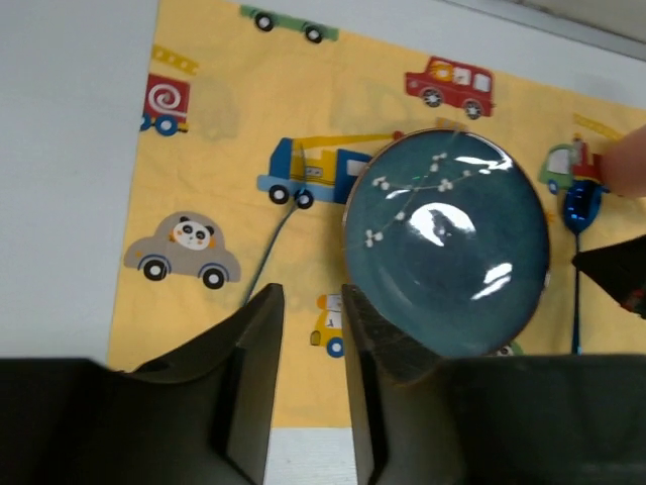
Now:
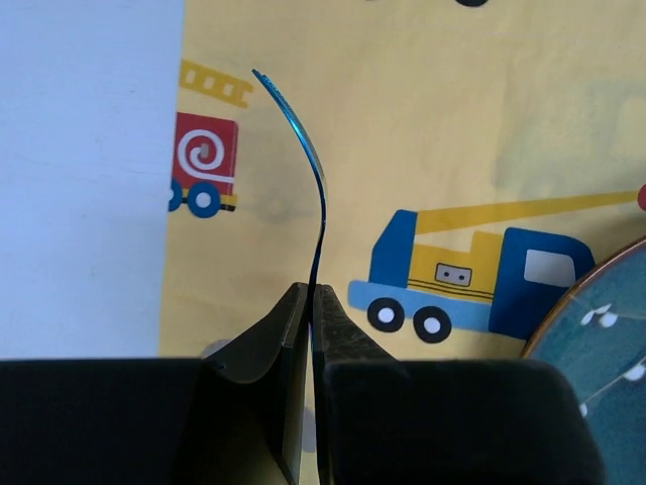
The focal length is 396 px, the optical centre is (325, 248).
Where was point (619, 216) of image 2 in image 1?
[385, 145]
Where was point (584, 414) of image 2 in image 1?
[379, 239]
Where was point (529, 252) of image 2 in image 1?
[348, 160]
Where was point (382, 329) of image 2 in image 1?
[277, 203]
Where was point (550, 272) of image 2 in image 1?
[358, 170]
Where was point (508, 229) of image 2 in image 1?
[338, 149]
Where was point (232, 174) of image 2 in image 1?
[185, 111]
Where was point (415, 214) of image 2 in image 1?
[291, 140]
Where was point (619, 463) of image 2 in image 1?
[398, 263]
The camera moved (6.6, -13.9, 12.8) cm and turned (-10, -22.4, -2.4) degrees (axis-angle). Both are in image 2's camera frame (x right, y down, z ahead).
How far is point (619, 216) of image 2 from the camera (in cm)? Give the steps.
Same point in image 1: (385, 145)
Lens distortion: small
Corrected for the turn = (385, 145) rotated by (10, 22.4, 2.4) degrees = (582, 49)
Shift in y = 49 - 216 = -167 px
Pixels from centre = 49 - 248 = -199 px
Depth = (focal length · move down - pixels from centre · move ahead) / shift = (396 · (-13.9) - (-199) · 12.8) / (-167) = (-5504.4 - (-2547.2)) / (-167) = -2957.2 / (-167) = 17.7 cm
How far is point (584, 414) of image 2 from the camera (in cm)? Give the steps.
Same point in image 1: (379, 239)
Lens distortion: small
Corrected for the turn = (379, 239) rotated by (10, 22.4, 2.4) degrees = (561, 168)
Shift in y = 168 - 414 = -246 px
Pixels from centre = 168 - 248 = -80 px
Depth = (focal length · move down - pixels from centre · move ahead) / shift = (396 · (-13.9) - (-80) · 12.8) / (-246) = (-5504.4 - (-1024)) / (-246) = -4480.4 / (-246) = 18.2 cm
